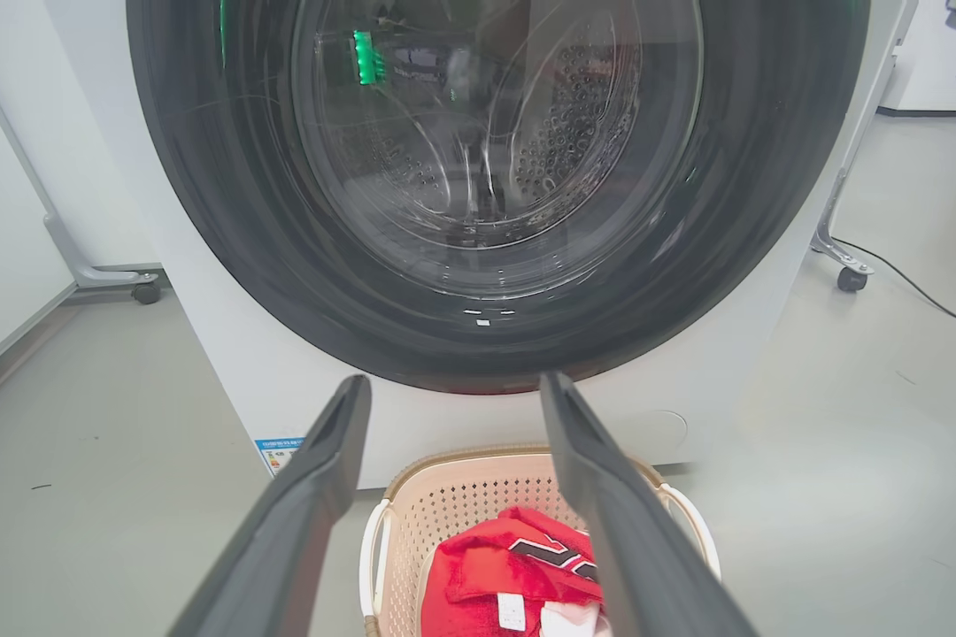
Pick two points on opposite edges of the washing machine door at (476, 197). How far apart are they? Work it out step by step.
Physical size ~ 44.9 cm
Edge pixels: (178, 197), (804, 197)
Apparent size = 804 - 178 = 626 px
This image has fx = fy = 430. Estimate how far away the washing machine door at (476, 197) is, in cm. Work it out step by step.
Depth = focal length * physical size / apparent size = 430 * 44.9 / 626 = 30.8 cm
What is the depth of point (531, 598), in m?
0.379
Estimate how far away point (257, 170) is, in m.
0.320
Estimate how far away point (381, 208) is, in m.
0.397
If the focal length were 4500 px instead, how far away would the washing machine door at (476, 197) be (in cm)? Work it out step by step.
Depth = focal length * physical size / apparent size = 4500 * 44.9 / 626 = 322.8 cm
